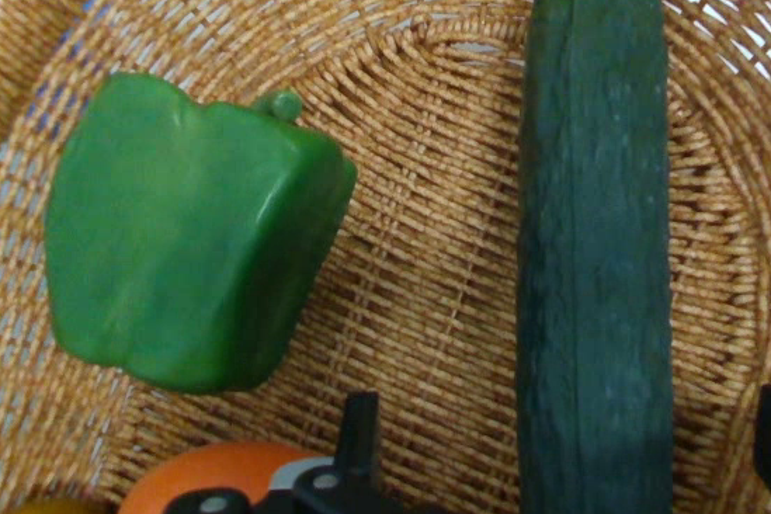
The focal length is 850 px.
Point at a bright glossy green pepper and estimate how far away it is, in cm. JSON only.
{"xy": [188, 233], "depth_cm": 20.6}
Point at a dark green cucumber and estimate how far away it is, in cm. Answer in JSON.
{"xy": [594, 306], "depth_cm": 19.6}
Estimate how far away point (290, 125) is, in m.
0.210
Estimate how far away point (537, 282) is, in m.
0.205
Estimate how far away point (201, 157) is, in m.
0.205
